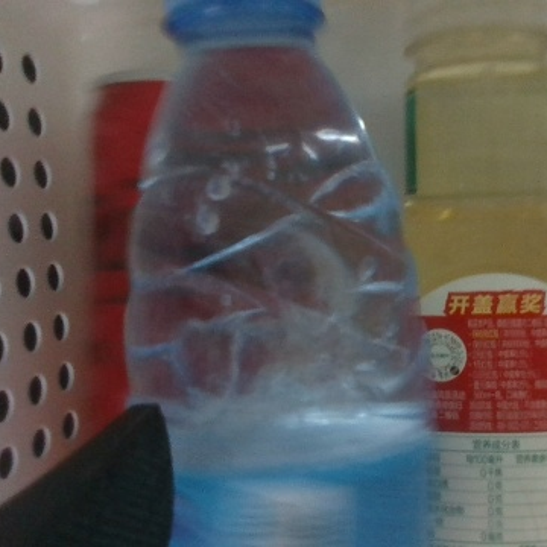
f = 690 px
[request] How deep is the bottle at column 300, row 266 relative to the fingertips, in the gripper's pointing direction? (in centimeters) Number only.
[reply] 6
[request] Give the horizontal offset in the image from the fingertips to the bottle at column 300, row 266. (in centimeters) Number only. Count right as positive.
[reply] -2
